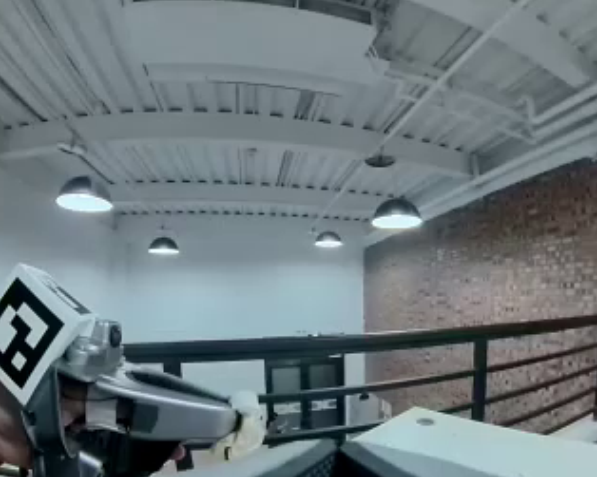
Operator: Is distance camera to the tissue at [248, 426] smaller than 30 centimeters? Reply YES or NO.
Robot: YES
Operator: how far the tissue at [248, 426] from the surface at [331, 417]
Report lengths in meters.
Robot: I'd say 6.537 meters.
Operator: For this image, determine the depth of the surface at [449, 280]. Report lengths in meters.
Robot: It's about 3.874 meters away.
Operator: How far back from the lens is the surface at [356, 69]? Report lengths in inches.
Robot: Estimated at 78.2 inches.
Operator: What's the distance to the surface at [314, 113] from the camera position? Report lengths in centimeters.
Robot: Estimated at 324.8 centimeters.
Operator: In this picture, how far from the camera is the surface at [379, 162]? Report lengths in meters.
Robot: About 2.982 meters.
